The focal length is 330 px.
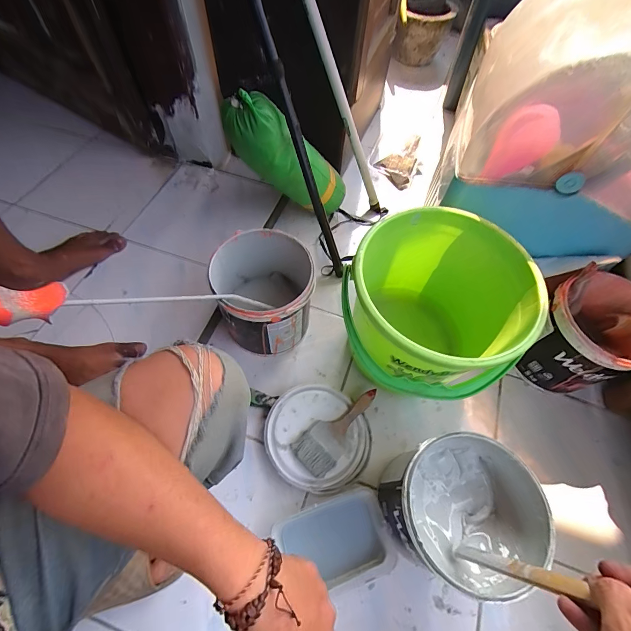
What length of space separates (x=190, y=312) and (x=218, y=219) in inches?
11.44

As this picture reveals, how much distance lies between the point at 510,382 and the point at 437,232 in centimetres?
35.7

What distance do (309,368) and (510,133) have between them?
0.552 meters

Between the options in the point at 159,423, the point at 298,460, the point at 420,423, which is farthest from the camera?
the point at 420,423

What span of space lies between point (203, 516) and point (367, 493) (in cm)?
35.2

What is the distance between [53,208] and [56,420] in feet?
2.740

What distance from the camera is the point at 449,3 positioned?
1390 millimetres

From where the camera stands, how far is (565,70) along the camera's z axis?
1.542ft

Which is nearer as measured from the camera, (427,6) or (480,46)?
(480,46)

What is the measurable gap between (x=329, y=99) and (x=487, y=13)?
0.646 meters

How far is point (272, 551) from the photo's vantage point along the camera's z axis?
0.263 m

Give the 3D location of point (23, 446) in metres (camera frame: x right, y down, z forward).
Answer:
(-0.196, 0.088, 0.221)

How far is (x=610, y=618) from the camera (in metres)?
0.205

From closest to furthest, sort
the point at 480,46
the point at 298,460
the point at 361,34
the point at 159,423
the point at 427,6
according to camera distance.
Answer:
the point at 159,423, the point at 298,460, the point at 361,34, the point at 480,46, the point at 427,6

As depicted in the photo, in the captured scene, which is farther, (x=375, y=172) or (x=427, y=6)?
(x=427, y=6)

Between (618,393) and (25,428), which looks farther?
(618,393)

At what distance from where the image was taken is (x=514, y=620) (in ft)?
1.642

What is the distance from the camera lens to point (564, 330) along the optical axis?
1.841ft

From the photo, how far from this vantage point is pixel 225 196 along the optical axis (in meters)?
0.890

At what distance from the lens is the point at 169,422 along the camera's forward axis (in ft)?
1.010

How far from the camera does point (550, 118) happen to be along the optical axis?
1.734ft

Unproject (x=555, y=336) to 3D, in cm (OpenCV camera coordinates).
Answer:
(42.8, 3.7, 58.8)

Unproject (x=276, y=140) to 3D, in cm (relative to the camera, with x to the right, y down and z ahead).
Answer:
(-7.5, -33.2, 62.7)
